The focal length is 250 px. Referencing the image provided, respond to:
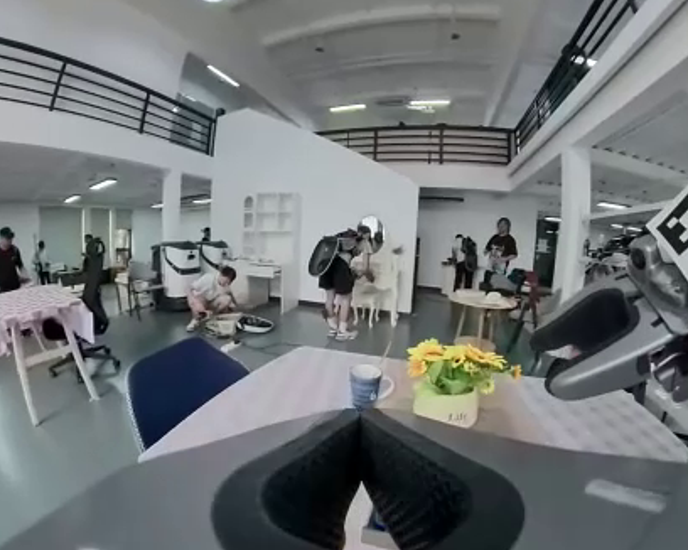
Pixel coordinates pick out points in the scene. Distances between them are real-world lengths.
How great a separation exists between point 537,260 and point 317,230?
16.133 feet

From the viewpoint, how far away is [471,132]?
14.853ft

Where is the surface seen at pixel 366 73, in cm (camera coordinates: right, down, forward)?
(55.3, -563.1, 604.1)

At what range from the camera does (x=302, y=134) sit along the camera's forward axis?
394.0 cm

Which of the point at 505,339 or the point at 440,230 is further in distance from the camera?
the point at 440,230

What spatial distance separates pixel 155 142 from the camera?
338.2 cm

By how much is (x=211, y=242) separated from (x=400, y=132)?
170.53 inches

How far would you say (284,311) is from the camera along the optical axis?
3.94 metres

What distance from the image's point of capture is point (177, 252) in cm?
350.7

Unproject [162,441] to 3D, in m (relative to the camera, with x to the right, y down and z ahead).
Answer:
(-0.360, 0.320, 0.388)

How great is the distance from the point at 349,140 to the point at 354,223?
8.669ft

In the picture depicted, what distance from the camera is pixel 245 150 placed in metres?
4.28

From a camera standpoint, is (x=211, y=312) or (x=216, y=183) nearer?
(x=211, y=312)

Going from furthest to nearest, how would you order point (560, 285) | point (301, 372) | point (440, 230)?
point (440, 230) > point (560, 285) > point (301, 372)

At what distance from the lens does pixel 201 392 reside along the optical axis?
63.1cm

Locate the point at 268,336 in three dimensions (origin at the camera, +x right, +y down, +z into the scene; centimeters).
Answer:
(-89.3, 72.5, 292.0)

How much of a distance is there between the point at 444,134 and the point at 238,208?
4318mm

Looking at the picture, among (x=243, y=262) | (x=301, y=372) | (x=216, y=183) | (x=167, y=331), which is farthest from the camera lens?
(x=216, y=183)

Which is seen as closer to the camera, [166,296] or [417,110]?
[166,296]

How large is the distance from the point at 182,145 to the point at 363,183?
3.51m

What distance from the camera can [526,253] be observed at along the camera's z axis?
192.20 inches

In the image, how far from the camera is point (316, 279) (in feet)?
13.79

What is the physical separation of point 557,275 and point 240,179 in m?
5.07
